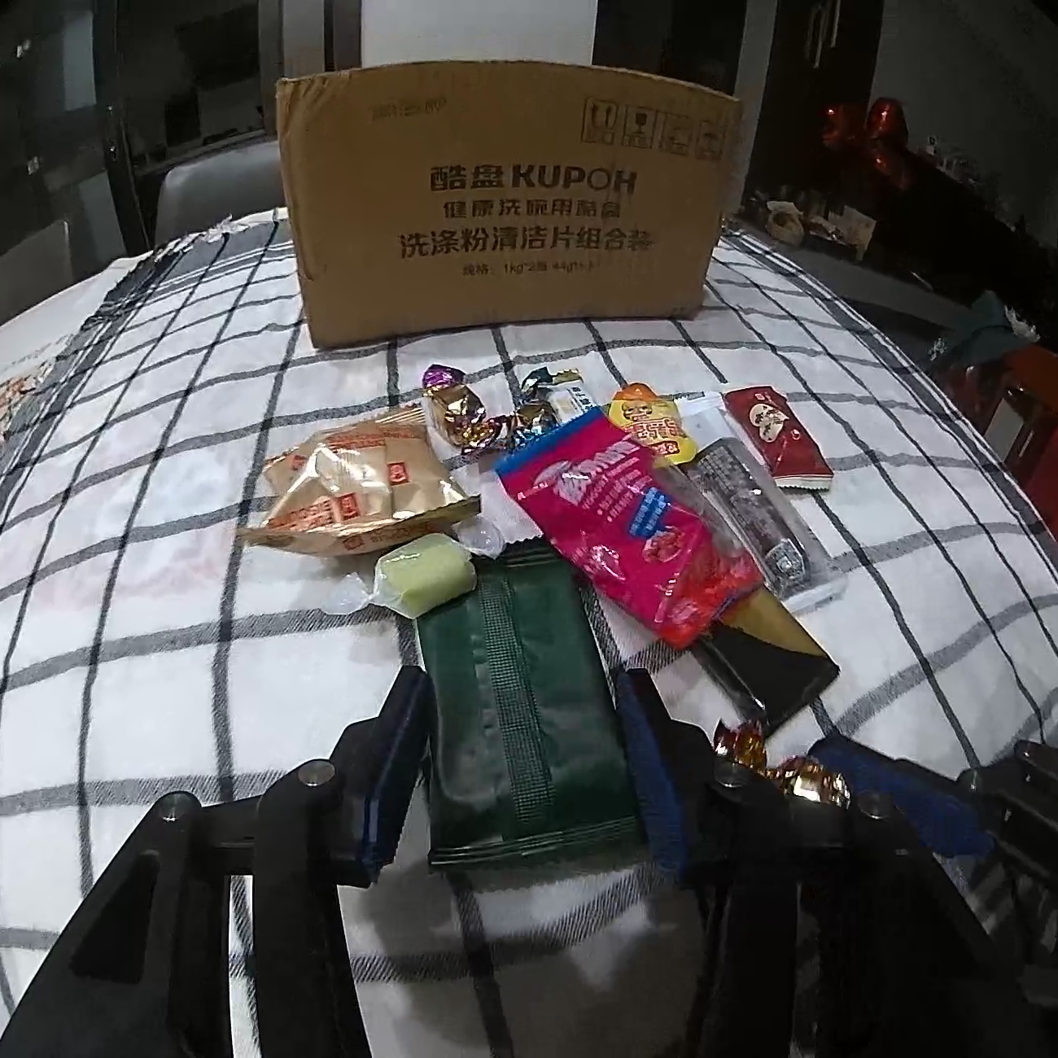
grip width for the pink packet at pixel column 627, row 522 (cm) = 3
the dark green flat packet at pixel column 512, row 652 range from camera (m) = 0.12
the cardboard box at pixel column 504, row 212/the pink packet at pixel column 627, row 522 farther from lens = cardboard box
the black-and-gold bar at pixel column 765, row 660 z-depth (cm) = 13
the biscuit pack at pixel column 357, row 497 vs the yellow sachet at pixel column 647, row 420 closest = biscuit pack
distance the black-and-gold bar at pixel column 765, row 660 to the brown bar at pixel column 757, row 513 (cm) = 6
